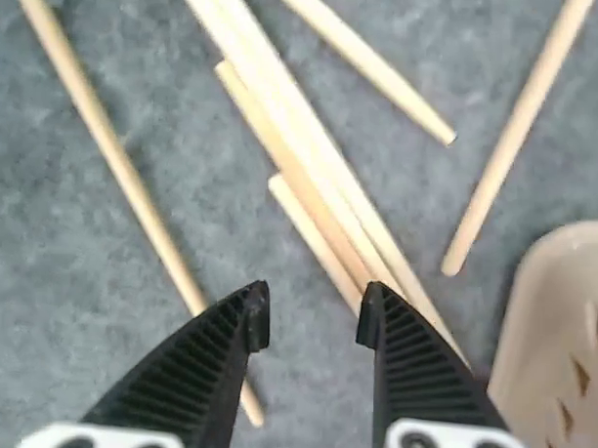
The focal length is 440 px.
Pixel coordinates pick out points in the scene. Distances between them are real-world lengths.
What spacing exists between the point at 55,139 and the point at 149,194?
0.102ft

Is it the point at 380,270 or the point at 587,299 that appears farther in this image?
the point at 380,270

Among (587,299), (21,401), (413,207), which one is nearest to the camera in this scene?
(587,299)

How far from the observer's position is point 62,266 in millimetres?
152

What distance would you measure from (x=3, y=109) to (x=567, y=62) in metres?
0.161

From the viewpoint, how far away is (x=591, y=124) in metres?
0.130

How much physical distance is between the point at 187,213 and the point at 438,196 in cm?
8.1

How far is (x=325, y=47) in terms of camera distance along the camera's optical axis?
12.1cm

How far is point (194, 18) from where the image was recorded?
11.9cm

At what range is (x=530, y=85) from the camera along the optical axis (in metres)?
0.125

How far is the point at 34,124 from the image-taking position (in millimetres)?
131

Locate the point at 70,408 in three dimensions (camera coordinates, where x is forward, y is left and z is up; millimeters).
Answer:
(182, 93, -76)

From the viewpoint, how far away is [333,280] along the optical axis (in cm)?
15.3

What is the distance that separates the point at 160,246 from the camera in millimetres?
145

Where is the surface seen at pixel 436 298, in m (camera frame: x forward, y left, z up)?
(0.156, -0.049, -0.026)

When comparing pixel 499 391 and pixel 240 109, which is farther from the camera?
pixel 499 391

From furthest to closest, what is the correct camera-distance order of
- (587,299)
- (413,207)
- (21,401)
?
(21,401) → (413,207) → (587,299)

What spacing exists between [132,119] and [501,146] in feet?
0.360

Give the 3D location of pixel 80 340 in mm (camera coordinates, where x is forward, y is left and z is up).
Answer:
(166, 81, -43)

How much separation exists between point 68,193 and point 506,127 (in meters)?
0.136

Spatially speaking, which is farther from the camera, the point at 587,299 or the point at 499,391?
the point at 499,391

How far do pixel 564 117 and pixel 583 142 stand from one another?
1.1cm

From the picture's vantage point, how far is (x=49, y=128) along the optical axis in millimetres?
131
